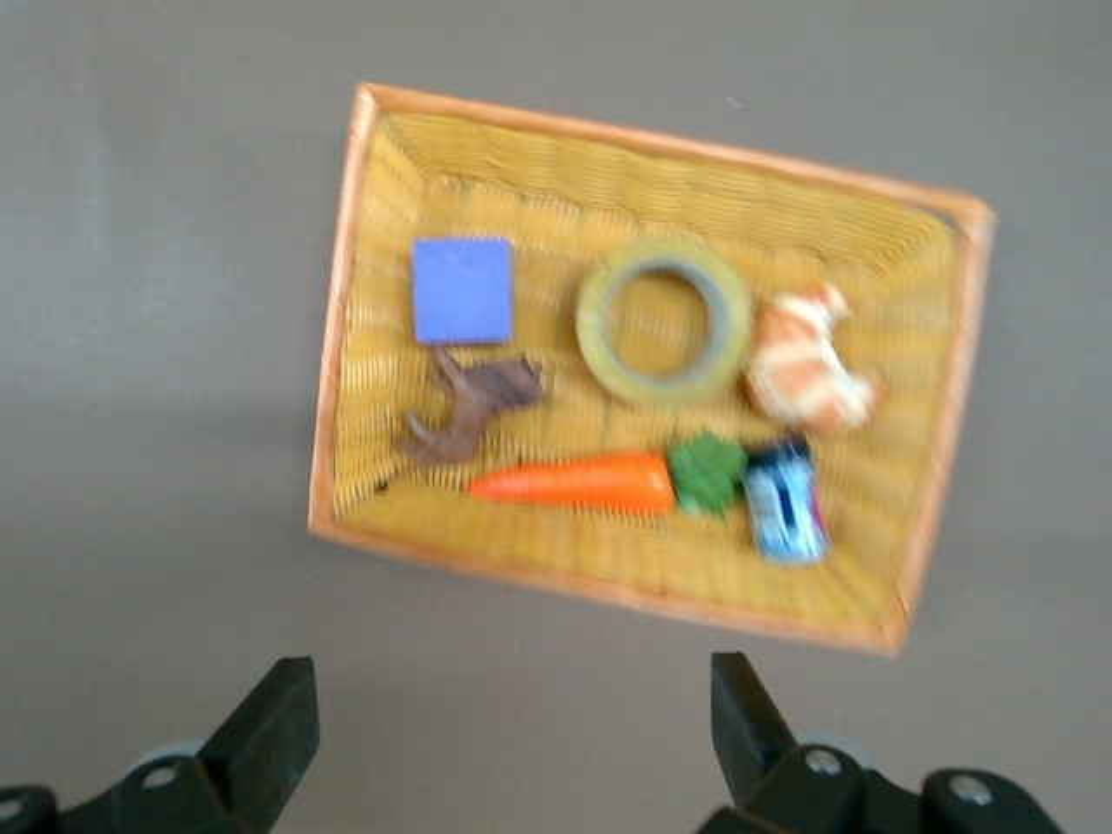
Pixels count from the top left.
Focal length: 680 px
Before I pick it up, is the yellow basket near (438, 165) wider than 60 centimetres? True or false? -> False.
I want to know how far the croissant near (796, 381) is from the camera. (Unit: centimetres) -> About 43.3 centimetres.
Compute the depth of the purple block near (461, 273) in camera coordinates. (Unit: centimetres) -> About 41.4 centimetres.
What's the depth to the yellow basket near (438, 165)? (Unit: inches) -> About 17.6 inches.
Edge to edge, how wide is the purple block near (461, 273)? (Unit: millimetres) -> About 60 millimetres.
